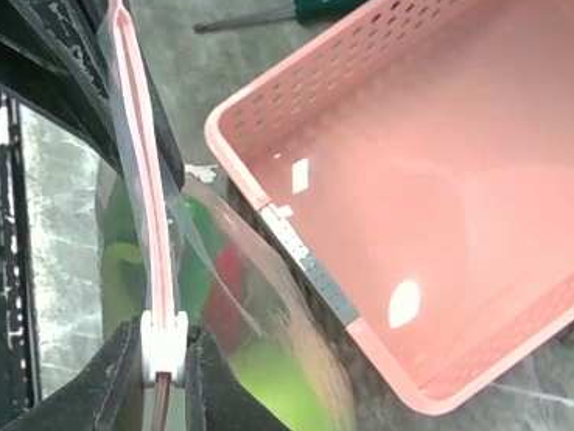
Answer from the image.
The camera sees the point at x=246, y=22 at a depth of 50.7 cm.
Measured in 3D, the distance from the point at x=134, y=391 to the point at x=204, y=349 is 1.6 cm.
Of the point at x=134, y=391 and the point at x=381, y=126, the one sitting further away is the point at x=381, y=126.
The point at x=521, y=279 has a depth from the camera of 45.8 cm.
The point at x=571, y=101 lies at roughly 49.7 cm from the camera.
The vector from the point at x=246, y=22 to the point at x=521, y=279 has a length of 26.2 cm.
